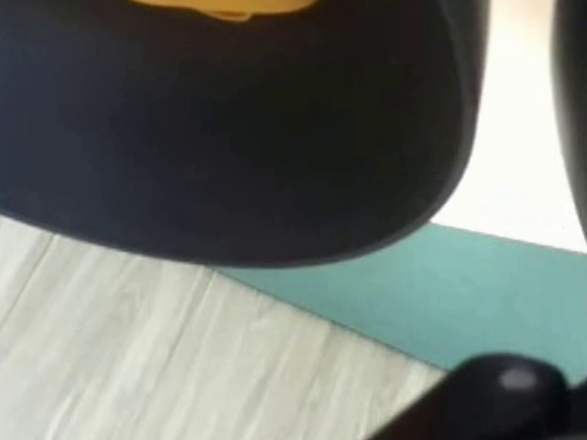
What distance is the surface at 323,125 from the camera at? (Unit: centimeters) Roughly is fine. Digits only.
22

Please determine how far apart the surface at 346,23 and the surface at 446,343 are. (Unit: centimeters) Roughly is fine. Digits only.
120

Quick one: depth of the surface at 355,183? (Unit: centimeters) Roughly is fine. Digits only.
21

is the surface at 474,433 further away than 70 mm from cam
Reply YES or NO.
YES

